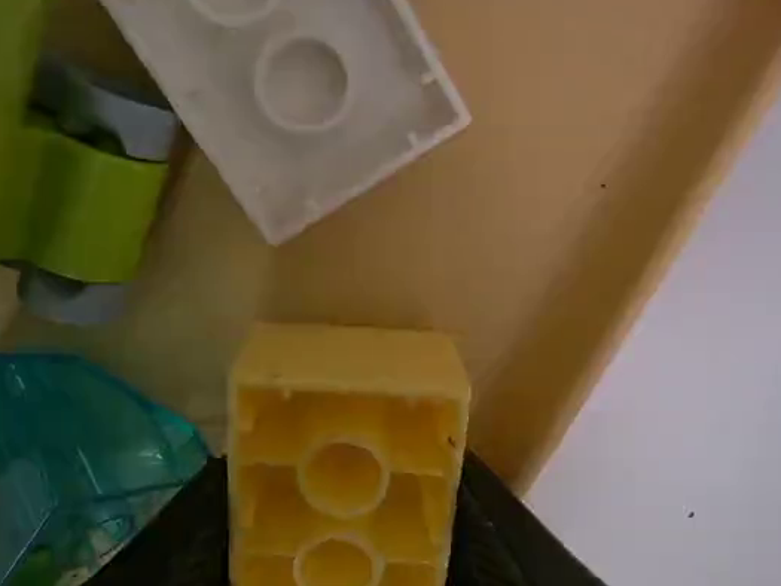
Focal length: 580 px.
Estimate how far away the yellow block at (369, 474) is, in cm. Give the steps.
Real size ~ 3.1 cm
Opposite edges: (229, 474), (460, 474)
Size in the image = 460 - 229 = 231 px
Depth = focal length * real size / size in the image = 580 * 3.1 / 231 = 7.8 cm
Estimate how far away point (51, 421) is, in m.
0.09
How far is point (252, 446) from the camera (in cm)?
7.7
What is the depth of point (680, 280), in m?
0.10
